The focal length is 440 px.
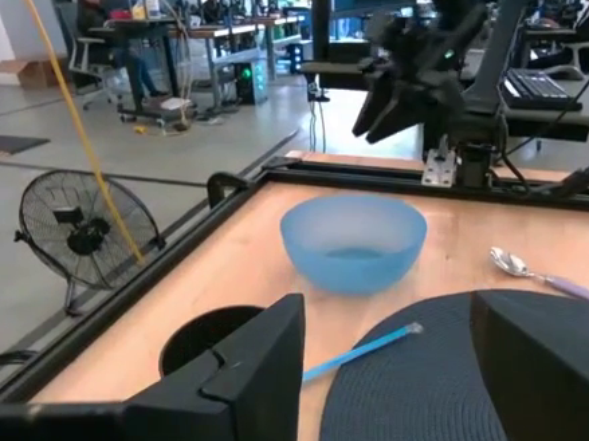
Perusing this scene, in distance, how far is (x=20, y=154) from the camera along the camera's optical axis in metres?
3.96

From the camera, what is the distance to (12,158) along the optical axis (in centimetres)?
389.8

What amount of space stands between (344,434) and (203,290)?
0.26 metres

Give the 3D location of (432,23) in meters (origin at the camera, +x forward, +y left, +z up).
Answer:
(0.482, -0.157, 0.224)

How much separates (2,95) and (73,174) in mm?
5370

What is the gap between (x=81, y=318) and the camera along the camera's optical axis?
46.5cm

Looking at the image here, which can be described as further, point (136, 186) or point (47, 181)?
point (136, 186)

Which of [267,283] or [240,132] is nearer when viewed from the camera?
[267,283]

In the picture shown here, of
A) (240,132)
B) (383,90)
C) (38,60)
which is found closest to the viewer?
(383,90)

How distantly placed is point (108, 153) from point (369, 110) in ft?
12.37

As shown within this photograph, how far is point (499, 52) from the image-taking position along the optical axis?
0.65m

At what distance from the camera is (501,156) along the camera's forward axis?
678mm

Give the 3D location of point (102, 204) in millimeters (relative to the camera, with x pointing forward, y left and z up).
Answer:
(1748, 723, 60)

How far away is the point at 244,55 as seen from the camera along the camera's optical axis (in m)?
5.03

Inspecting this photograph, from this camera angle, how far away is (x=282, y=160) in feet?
2.83

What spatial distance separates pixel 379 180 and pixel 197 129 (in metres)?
3.90

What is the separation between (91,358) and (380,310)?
29.0 centimetres

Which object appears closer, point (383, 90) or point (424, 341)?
point (424, 341)

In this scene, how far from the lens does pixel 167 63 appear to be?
482.7 cm

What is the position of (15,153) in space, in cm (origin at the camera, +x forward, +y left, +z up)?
(397.9, 235.2, 56.7)

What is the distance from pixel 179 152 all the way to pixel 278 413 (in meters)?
3.93

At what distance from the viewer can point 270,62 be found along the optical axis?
5350mm

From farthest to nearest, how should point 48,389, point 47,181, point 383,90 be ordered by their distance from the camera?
point 47,181
point 383,90
point 48,389
